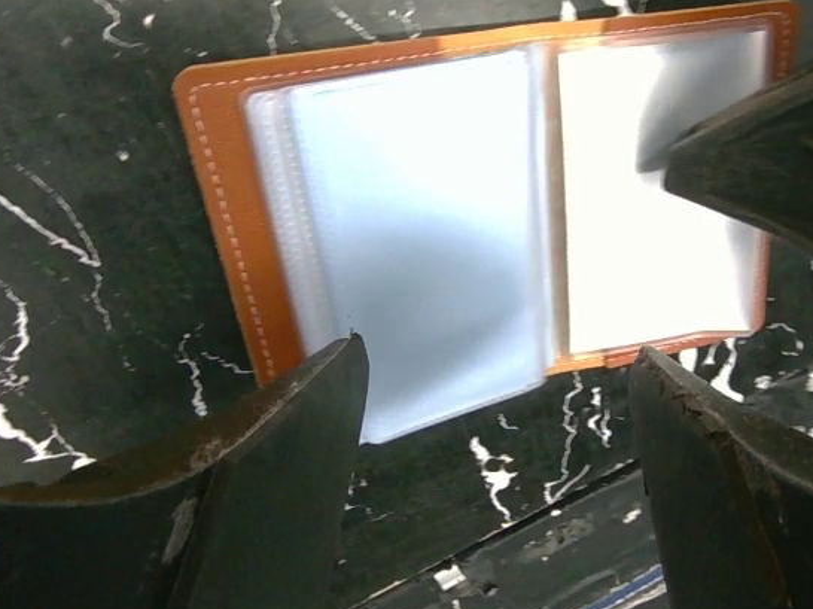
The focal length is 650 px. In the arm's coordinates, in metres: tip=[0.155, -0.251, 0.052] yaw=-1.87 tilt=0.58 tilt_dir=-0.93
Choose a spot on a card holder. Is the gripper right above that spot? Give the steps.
Card holder: pixel (429, 169)
Where the gripper would land: (450, 296)
Error right in the picture: about -0.004 m
Error up in the picture: about 0.036 m
Picture right, in the arm's axes = (cos(yaw), sin(yaw)) = (cos(-1.87), sin(-1.87)) = (-0.295, -0.956)
Picture up, in the arm's axes = (-sin(yaw), cos(yaw)) = (0.956, -0.295)
Move = error right * picture right + error up * picture up = -0.004 * (-0.295, -0.956) + 0.036 * (0.956, -0.295) = (0.036, -0.007) m
New position = tip + move = (0.155, -0.251) + (0.036, -0.007) = (0.191, -0.258) m
Distance to move = sqrt(0.036^2 + (-0.007)^2) = 0.037 m
Lined up (within 0.02 m)? 0.037 >= 0.02, so no
